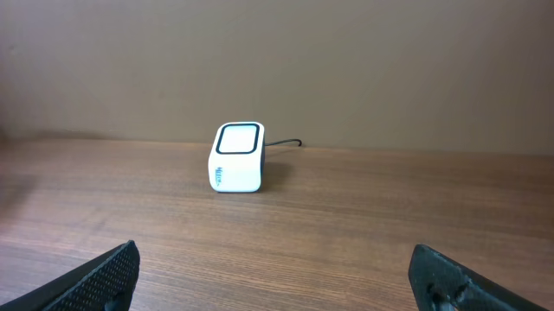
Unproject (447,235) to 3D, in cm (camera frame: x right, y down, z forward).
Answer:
(22.5, 10.5, 36.0)

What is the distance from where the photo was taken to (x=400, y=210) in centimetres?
41.5

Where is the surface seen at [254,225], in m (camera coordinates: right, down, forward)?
(-0.028, 0.102, 0.405)

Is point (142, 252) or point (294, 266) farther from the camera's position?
point (142, 252)

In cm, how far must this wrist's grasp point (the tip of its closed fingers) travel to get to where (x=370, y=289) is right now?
25.1

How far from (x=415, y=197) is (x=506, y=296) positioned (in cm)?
42.0

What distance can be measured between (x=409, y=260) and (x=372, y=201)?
121 millimetres

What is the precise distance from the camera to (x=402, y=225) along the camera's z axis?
15.15 inches

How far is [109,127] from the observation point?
767mm

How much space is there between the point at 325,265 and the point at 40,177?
2.038 ft

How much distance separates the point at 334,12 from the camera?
0.518 meters

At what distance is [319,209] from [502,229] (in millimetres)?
239

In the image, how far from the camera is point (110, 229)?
0.417 m

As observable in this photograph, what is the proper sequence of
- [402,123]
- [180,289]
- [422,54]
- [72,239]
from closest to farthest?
[180,289] < [72,239] < [422,54] < [402,123]

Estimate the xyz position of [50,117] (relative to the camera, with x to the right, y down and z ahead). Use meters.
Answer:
(-0.647, -0.106, 0.804)

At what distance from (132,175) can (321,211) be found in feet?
1.287

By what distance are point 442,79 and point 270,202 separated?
1.304 feet

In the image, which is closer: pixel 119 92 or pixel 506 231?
pixel 506 231

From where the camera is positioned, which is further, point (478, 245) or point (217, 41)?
point (217, 41)

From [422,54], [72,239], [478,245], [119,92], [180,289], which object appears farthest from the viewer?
[119,92]

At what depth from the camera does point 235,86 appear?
0.630m

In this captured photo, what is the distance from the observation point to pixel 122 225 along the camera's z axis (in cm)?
42.4

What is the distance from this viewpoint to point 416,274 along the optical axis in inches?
3.58

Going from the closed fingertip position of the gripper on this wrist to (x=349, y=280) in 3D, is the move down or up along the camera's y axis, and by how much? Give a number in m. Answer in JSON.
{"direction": "down", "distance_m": 0.104}

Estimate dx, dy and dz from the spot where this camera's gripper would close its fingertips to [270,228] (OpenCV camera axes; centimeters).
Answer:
(-0.5, 7.0, 30.2)

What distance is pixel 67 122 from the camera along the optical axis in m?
0.795

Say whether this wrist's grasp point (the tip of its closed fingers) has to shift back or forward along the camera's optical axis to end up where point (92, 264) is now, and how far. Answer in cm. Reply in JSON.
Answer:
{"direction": "back", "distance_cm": 2.1}
